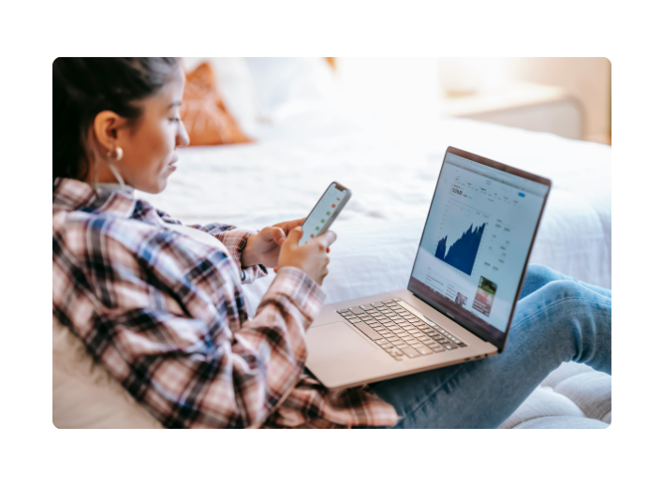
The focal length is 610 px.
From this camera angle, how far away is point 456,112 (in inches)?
117

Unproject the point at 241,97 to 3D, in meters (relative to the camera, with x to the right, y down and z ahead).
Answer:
(-0.29, -0.50, 2.11)

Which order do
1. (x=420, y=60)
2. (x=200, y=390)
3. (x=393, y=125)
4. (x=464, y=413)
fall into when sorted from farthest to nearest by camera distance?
(x=420, y=60) > (x=393, y=125) > (x=464, y=413) > (x=200, y=390)

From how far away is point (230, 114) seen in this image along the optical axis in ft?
6.64

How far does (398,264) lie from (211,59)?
127cm

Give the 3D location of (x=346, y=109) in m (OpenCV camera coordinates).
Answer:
(0.09, -0.53, 2.40)

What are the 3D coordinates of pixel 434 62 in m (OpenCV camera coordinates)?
(0.57, -0.92, 3.09)

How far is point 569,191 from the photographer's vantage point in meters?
1.46

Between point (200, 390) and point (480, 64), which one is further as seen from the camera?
point (480, 64)

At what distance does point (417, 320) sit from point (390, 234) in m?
0.35

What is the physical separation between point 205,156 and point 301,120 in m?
0.53

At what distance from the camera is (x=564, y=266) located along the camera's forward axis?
4.41 ft

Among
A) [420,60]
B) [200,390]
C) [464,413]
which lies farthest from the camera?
[420,60]

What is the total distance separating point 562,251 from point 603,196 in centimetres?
21

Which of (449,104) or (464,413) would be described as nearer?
(464,413)

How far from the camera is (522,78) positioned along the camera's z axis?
3228mm

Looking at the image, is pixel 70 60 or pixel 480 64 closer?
pixel 70 60

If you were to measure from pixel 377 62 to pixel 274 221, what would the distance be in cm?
178

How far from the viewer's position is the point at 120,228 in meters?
0.67

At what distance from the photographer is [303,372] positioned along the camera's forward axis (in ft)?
2.63

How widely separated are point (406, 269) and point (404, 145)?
32.2 inches

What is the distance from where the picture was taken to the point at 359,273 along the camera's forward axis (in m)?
1.14

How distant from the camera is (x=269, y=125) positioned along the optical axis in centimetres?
223
